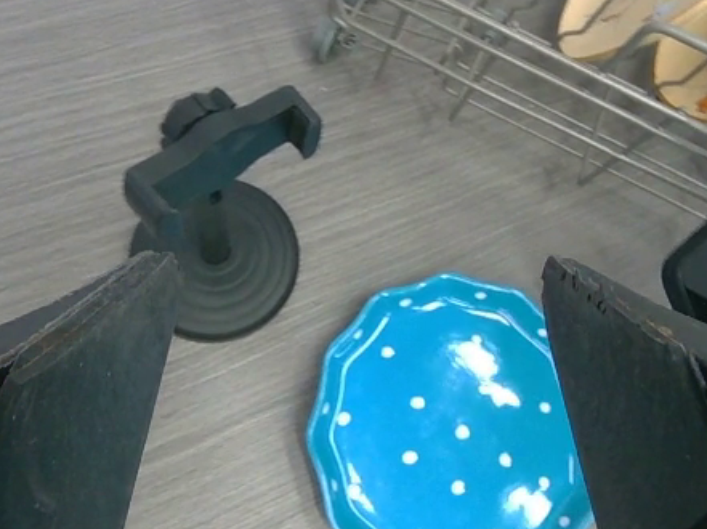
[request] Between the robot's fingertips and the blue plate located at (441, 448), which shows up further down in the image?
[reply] The blue plate located at (441, 448).
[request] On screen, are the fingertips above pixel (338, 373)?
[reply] Yes.
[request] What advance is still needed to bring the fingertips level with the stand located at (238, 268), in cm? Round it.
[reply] Approx. 14 centimetres.
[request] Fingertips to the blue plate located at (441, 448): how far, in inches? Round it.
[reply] About 12 inches.
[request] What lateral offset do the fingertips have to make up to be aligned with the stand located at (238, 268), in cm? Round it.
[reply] 8 centimetres left.
